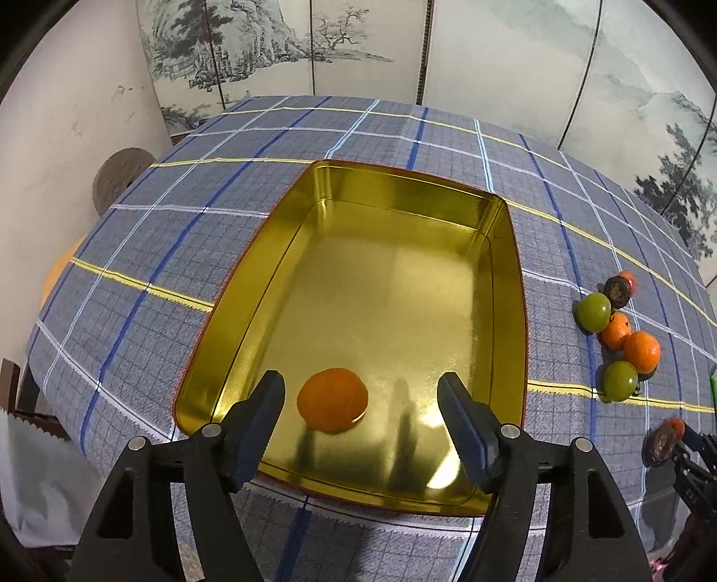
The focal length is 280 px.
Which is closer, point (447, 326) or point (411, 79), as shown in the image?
point (447, 326)

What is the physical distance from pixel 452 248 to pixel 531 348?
110mm

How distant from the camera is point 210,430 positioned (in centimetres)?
7.0

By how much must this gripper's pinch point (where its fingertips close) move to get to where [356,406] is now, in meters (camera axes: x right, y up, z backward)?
(-0.001, -0.019, -0.006)

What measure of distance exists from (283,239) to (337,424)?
5.71 inches

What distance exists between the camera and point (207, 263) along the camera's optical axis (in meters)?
0.221

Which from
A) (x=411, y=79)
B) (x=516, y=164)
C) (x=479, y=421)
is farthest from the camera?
(x=411, y=79)

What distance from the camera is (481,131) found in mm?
402

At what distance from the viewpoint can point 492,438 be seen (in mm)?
70

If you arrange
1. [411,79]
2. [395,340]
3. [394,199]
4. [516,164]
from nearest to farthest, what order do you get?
[395,340]
[394,199]
[516,164]
[411,79]

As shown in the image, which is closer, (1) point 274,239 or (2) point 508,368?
(2) point 508,368

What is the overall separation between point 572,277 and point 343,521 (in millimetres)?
296

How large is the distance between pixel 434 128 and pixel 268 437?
0.484 metres

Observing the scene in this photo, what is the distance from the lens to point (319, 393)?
0.457ft

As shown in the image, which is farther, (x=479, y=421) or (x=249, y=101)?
(x=249, y=101)

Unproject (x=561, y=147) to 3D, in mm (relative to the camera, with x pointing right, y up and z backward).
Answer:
(674, 520, -620)

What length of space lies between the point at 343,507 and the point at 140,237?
33.9 centimetres

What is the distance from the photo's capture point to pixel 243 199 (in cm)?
26.9

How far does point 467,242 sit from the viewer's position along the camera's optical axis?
23.8cm

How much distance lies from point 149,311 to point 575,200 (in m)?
0.559

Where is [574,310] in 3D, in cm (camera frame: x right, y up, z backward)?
(20.2, -0.7, -20.2)

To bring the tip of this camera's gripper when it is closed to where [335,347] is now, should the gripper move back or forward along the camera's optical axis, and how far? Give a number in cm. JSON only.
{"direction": "forward", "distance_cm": 5.3}

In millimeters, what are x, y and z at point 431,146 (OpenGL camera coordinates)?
(104, 227, -343)

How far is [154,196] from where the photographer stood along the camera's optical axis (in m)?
0.287

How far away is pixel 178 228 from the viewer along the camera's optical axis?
0.812ft

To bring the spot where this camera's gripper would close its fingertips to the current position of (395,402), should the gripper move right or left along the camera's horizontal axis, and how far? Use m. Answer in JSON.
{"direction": "right", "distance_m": 0.023}

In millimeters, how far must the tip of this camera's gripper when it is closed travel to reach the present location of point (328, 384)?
22
